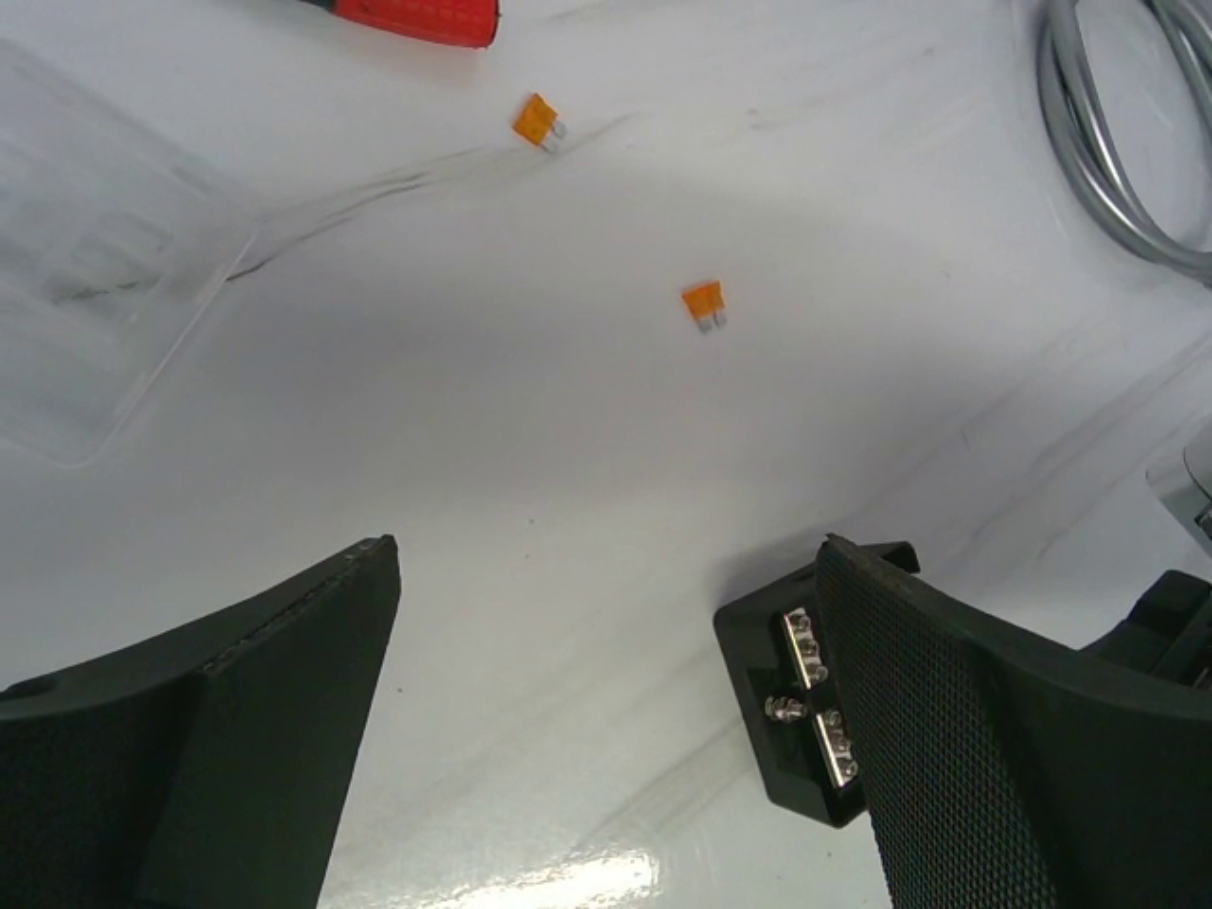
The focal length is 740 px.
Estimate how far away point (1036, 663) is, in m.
0.083
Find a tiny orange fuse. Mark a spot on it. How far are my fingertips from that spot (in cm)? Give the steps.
Where the fingertips would meet: pixel (575, 547), depth ≈ 15.0 cm
Tiny orange fuse: pixel (536, 124), depth ≈ 29.0 cm
Ahead = object depth - fingertip depth = 29.0 - 15.0 = 14.0 cm
Right of the fingertips ≈ -2.1 cm
Down from the fingertips ≈ -14.9 cm
Distance = √(ahead² + right² + down²) = √(14.0² + (-2.1)² + (-14.9)²) = 20.6 cm
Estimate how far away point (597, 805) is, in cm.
26.1
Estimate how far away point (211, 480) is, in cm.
22.0
